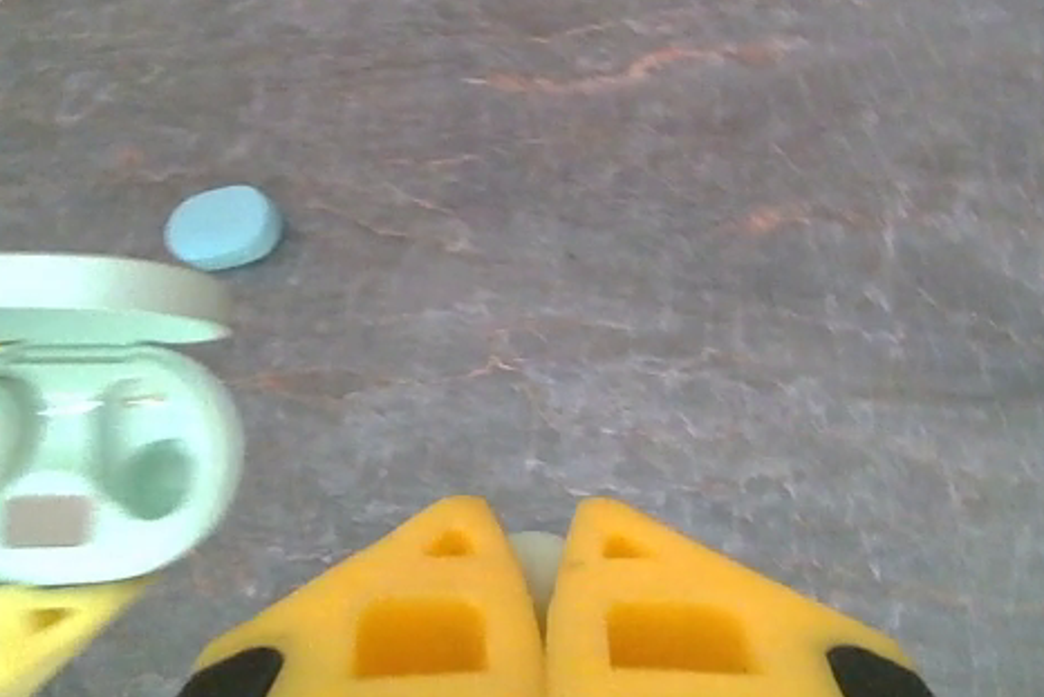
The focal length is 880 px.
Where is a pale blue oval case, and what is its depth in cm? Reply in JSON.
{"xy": [225, 227], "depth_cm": 47.2}
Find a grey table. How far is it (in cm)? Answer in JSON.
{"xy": [765, 137], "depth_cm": 46.0}
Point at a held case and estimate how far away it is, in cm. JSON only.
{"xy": [50, 474], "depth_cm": 14.9}
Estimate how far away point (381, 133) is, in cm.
50.5
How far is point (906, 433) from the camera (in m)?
0.391
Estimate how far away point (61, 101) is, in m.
0.562
